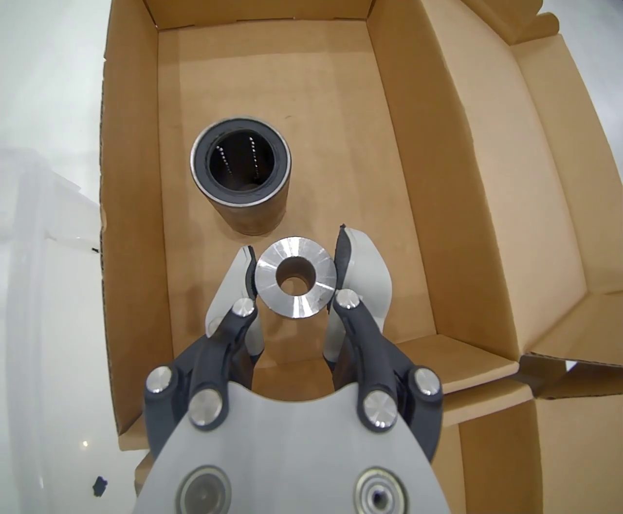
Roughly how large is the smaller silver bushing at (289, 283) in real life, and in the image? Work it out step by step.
Real size ≈ 3.8 cm
Edges: (267, 306), (324, 249)
Size in the image = √((324 − 267)² + (306 − 249)²) = 81 px
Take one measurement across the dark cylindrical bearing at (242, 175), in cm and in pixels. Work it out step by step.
Real size ≈ 4.9 cm
Edges: (210, 202), (285, 141)
Size in the image = √((285 − 210)² + (202 − 141)²) = 97 px
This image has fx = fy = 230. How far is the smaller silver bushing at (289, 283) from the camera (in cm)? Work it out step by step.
Distance from the camera = focal length × real size ÷ size in the image = 230 × 3.8 ÷ 81 = 10.8 cm
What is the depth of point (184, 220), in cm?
17.7
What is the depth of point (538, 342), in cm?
12.6
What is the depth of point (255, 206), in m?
0.116
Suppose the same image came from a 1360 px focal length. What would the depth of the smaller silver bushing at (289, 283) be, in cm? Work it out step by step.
Distance from the camera = focal length × real size ÷ size in the image = 1360 × 3.8 ÷ 81 = 63.8 cm
